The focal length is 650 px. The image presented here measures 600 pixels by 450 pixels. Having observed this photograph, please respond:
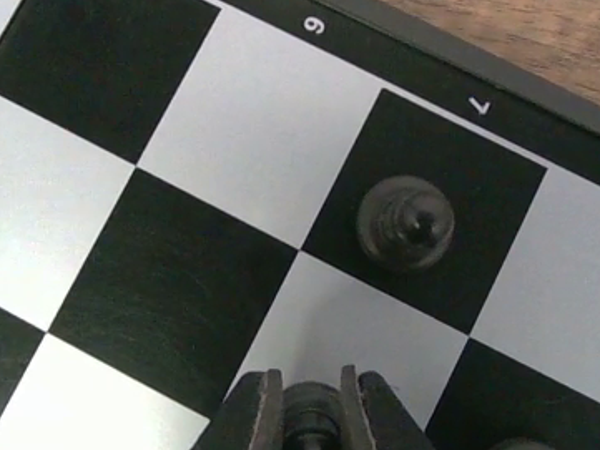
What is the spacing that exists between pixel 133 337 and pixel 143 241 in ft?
0.053

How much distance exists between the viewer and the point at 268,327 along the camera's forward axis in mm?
109

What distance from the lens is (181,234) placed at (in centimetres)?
11.0

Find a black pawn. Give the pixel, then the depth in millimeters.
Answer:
(308, 447), 87 millimeters

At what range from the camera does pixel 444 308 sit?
10.9 cm

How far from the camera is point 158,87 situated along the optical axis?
0.112 metres

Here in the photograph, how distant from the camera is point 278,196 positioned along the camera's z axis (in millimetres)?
111

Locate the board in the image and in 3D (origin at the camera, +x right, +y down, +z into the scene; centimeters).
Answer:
[220,112], at (-1.4, -2.0, 11.1)

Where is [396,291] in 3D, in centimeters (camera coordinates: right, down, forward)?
(1.6, 1.1, 11.0)

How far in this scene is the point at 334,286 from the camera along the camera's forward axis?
0.360ft

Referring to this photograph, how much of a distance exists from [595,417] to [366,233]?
0.049 meters

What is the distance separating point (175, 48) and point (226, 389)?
0.193 feet

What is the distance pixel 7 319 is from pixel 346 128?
66mm

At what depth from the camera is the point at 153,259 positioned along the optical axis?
0.110 metres

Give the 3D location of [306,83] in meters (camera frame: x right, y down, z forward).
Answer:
(0.001, -0.025, 0.111)

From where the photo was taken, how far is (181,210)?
0.111m
